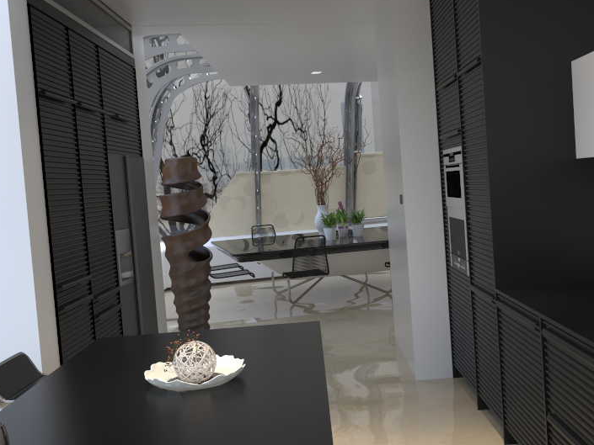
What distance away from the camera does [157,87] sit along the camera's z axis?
9.86 meters

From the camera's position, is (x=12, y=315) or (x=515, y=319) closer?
(x=515, y=319)

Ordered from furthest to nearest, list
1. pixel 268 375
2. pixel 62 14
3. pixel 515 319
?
1. pixel 62 14
2. pixel 515 319
3. pixel 268 375

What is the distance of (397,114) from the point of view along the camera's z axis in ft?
17.6

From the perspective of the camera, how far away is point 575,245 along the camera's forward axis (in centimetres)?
393

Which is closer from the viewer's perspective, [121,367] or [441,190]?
[121,367]

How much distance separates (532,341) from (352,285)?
286 inches

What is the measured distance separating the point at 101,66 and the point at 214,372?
3.37 meters

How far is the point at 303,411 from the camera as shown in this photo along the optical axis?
2.08 meters

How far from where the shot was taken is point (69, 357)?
430 centimetres

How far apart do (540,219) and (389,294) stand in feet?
18.5

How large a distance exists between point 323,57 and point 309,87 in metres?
3.26

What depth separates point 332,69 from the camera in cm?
939

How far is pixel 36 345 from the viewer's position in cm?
391

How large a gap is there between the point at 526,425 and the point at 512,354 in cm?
35

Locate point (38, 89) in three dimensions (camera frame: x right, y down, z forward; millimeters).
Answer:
(-1402, -723, 4144)

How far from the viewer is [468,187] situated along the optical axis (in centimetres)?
447

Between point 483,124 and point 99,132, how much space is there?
8.69 feet

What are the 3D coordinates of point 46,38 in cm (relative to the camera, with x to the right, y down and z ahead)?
(-142, -105, 433)

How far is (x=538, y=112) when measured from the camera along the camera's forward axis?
3.90m

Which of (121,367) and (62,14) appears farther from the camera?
(62,14)

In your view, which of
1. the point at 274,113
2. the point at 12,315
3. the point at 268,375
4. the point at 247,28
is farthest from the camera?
the point at 274,113

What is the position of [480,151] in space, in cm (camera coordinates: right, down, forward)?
(102, -39, 408)
